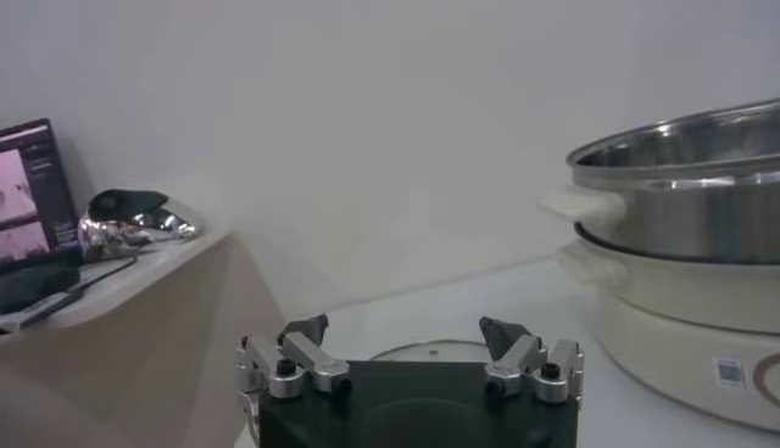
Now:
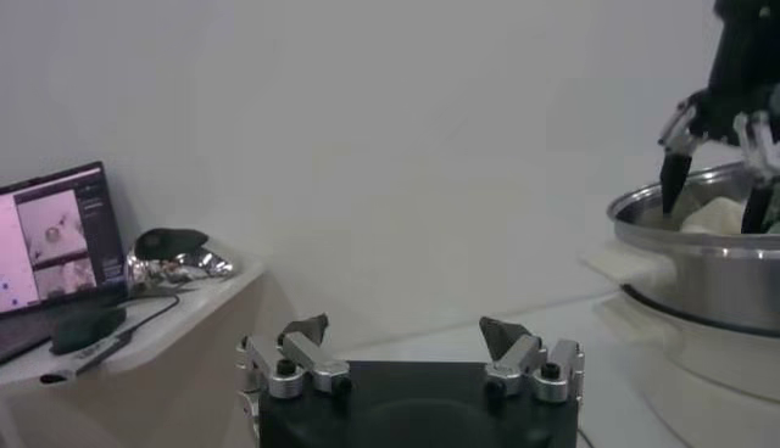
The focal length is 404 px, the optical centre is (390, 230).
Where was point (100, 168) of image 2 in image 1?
[47, 126]
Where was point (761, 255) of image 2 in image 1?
[705, 184]
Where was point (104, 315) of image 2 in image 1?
[54, 275]
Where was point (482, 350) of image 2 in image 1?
[447, 306]
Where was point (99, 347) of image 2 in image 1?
[47, 302]
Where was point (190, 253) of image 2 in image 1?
[149, 214]
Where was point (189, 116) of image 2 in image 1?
[143, 70]
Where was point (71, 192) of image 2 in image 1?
[15, 152]
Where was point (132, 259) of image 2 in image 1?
[86, 223]
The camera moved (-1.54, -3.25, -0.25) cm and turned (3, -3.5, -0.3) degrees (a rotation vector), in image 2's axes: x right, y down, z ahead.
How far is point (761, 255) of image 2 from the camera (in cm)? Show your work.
In image 1: (705, 184)
Lens distortion: small
Without the rotation = (705, 184) rotated by (-3, 3.5, 0.3) degrees = (745, 205)
Disparity in y = 205 - 255 = -50 px
Pixels from centre = 205 - 230 = -25 px
Depth = (focal length · move down - pixels from centre · move ahead) / disparity = (404 · (-3.25) - (-25) · (-0.25)) / (-50) = (-1313 - 6.25) / (-50) = -1319.25 / (-50) = 26.4 cm
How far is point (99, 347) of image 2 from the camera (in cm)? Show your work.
In image 1: (47, 302)
Lens distortion: small
Without the rotation = (47, 302) rotated by (-3, 3.5, 0.3) degrees = (84, 318)
Disparity in y = 318 - 347 = -29 px
Pixels from centre = 318 - 230 = 88 px
Depth = (focal length · move down - pixels from centre · move ahead) / disparity = (404 · (-3.25) - 88 · (-0.25)) / (-29) = (-1313 - (-22)) / (-29) = -1291 / (-29) = 44.5 cm
